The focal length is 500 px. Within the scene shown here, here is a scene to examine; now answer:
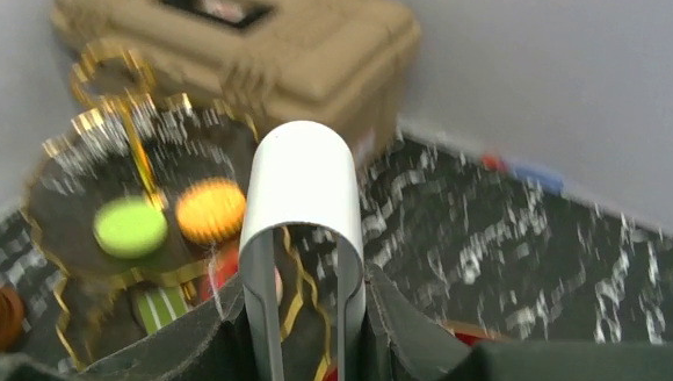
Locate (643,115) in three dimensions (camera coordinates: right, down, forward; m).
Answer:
(0.365, -0.089, 0.598)

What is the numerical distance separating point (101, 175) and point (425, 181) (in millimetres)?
456

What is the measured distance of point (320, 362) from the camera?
0.489m

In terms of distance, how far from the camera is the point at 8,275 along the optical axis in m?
0.607

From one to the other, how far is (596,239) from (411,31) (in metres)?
0.350

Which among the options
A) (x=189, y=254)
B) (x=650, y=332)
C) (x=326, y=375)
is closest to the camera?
(x=189, y=254)

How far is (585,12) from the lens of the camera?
575 millimetres

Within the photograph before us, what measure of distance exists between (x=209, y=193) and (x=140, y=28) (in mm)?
340

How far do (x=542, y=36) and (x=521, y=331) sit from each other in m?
0.352

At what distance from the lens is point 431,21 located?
687 millimetres

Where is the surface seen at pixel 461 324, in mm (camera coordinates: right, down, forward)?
(139, 149, 553)

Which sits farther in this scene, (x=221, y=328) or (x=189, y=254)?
(x=189, y=254)

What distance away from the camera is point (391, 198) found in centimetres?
69.0

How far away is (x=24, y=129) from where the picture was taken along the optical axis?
0.715 metres

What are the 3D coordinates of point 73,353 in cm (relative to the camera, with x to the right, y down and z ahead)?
(-20.2, 12.5, 37.9)

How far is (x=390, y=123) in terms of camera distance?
713mm

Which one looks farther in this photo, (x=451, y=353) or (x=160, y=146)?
(x=160, y=146)

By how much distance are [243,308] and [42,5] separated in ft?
2.405

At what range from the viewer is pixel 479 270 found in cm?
60.5

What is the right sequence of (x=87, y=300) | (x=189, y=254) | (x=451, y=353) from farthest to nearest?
(x=87, y=300) > (x=189, y=254) > (x=451, y=353)

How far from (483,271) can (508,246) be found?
5.4 cm

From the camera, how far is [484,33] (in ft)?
2.148

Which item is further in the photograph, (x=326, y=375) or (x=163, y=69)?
(x=163, y=69)
